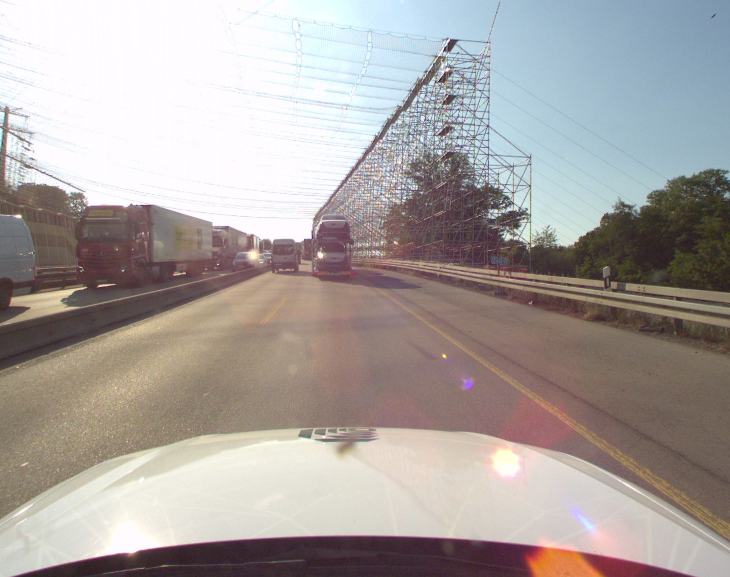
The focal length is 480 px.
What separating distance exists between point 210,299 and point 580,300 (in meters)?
11.4

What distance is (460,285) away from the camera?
22547 mm

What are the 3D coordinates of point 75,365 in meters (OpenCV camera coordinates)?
(-4.13, 1.07, 6.57)

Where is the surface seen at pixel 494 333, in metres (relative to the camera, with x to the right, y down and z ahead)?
(2.44, 0.82, 9.47)

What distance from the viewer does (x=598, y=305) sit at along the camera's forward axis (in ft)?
38.2

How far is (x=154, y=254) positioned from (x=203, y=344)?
1710 centimetres

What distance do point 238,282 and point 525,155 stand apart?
21.5m

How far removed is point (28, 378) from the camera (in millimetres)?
5905

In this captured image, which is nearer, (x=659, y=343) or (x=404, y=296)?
(x=659, y=343)

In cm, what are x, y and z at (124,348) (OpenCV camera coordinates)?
(-403, 97, 775)

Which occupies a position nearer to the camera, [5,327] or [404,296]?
[5,327]

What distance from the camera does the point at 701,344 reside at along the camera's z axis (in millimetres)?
8426

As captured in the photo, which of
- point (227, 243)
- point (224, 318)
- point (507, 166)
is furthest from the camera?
point (227, 243)

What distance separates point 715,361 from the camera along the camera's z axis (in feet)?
23.5

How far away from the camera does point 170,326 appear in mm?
10160

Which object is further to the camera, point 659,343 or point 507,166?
point 507,166

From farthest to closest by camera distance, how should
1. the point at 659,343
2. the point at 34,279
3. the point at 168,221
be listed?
1. the point at 168,221
2. the point at 34,279
3. the point at 659,343

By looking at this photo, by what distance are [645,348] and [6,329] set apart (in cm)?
990

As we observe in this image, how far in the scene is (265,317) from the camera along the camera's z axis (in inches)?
454

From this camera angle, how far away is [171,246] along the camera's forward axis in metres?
25.9

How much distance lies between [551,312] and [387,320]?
4597 millimetres

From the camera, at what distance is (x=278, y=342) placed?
832 cm

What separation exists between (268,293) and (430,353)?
475 inches
